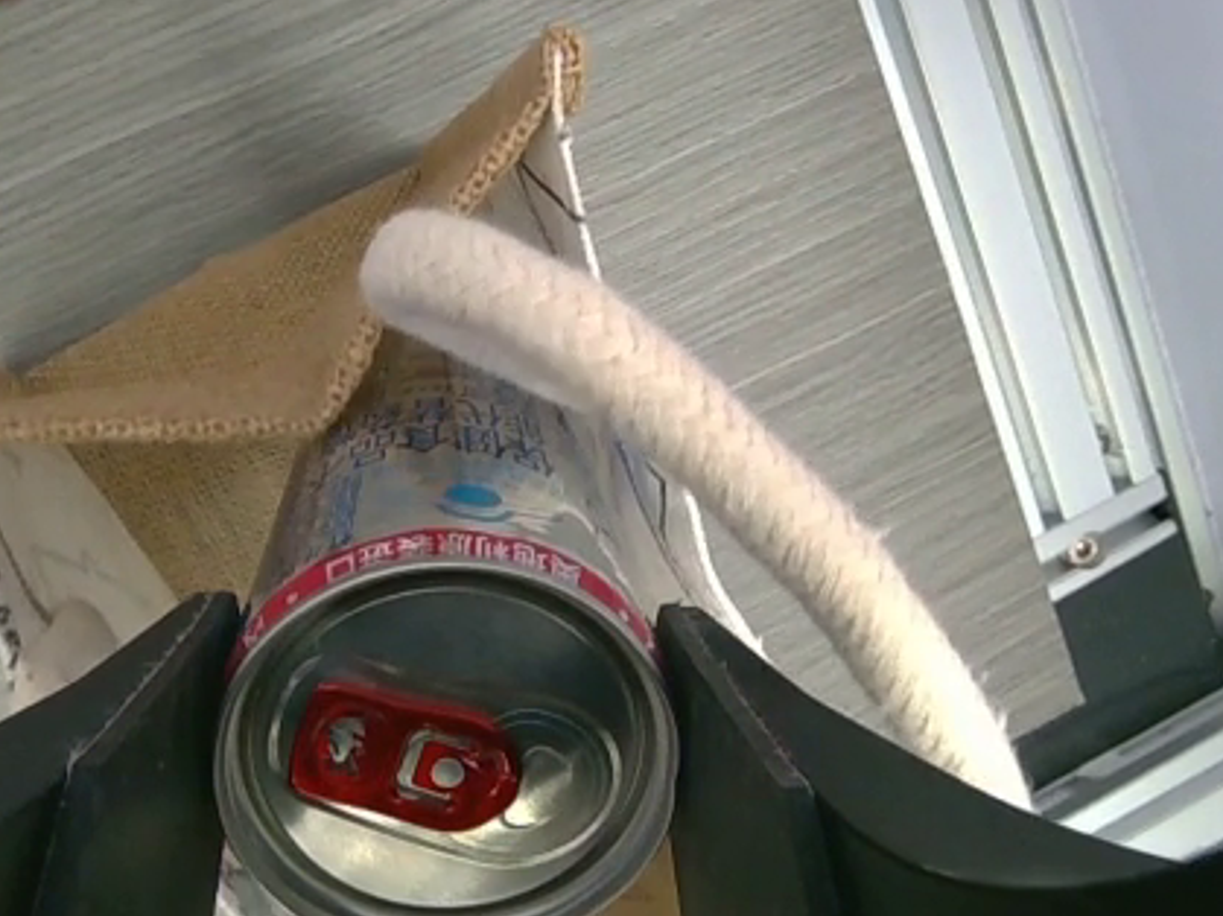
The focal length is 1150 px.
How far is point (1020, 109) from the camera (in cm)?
37.4
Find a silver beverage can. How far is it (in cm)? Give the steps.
Pixel: (448, 736)
Edges: (256, 601), (677, 741)
Apparent span = √((677 − 256)² + (741 − 601)²) = 444 px
Real span ≈ 4.9 cm
Distance = focal length × real span ÷ apparent span = 1150 × 4.9 ÷ 444 = 12.7 cm
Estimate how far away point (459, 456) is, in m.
0.15
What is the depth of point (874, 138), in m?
0.34
